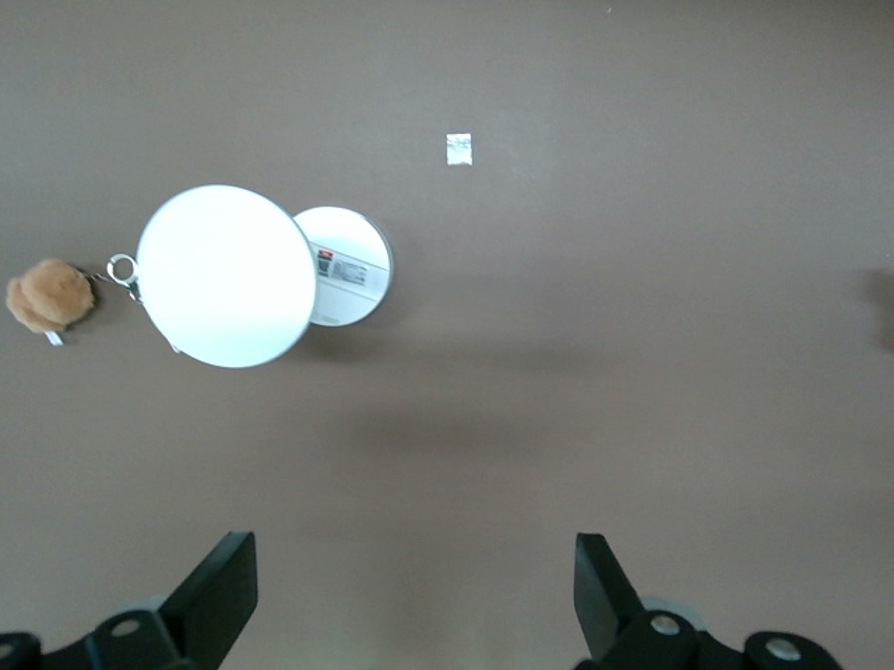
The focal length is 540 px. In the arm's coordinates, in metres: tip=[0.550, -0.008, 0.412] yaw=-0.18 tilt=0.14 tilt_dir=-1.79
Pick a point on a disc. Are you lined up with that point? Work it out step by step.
Disc: pixel (259, 272)
Where the gripper would land: (443, 311)
Error right in the picture: about -0.111 m
Error up in the picture: about 0.065 m
Picture right, in the arm's axes = (cos(yaw), sin(yaw)) = (cos(-0.18), sin(-0.18)) = (0.984, -0.179)
Picture up, in the arm's axes = (-sin(yaw), cos(yaw)) = (0.179, 0.984)
Move = error right * picture right + error up * picture up = -0.111 * (0.984, -0.179) + 0.065 * (0.179, 0.984) = (-0.098, 0.084) m
Goal = tip + move = (0.550, -0.008) + (-0.098, 0.084) = (0.452, 0.076) m
Length of the move = sqrt((-0.098)^2 + 0.084^2) = 0.129 m
Lined up (within 0.02 m)? 0.129 >= 0.02, so no
